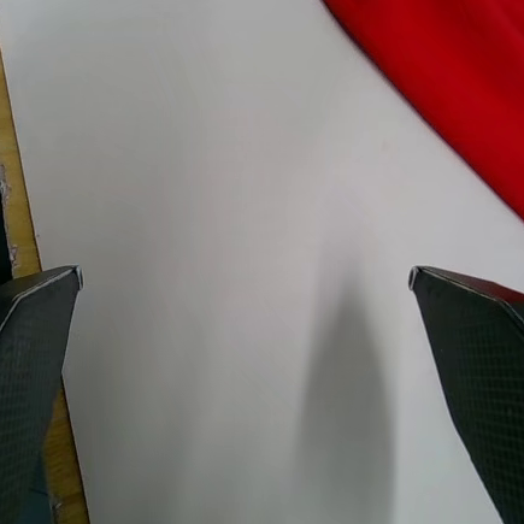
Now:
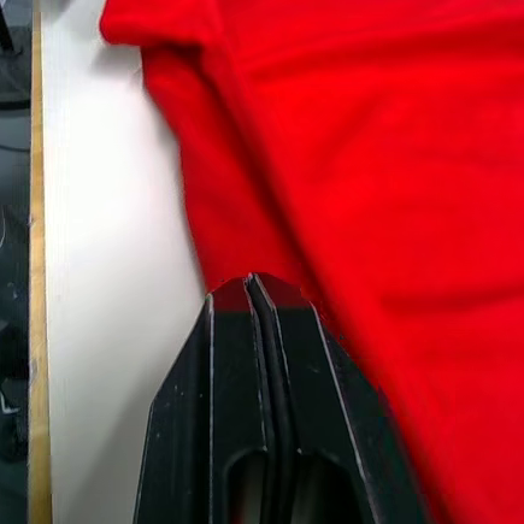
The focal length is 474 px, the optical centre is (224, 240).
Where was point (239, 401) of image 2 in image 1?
on the gripper
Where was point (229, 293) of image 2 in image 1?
on the gripper
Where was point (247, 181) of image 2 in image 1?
out of view
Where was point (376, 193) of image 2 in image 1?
out of view
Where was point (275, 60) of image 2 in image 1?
out of view
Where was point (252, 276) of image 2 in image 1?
on the gripper
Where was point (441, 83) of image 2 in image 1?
out of view
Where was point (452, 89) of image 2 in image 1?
out of view
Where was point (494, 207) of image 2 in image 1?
out of view
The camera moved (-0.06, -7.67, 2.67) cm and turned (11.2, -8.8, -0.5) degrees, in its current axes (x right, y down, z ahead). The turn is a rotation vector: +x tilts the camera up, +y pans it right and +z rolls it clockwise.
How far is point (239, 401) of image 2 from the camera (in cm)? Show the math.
In image 1: it moves with the camera, so can't triangulate
Estimated depth: about 6.0 cm
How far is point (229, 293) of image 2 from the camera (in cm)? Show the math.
In image 1: it moves with the camera, so can't triangulate
Estimated depth: about 8.2 cm
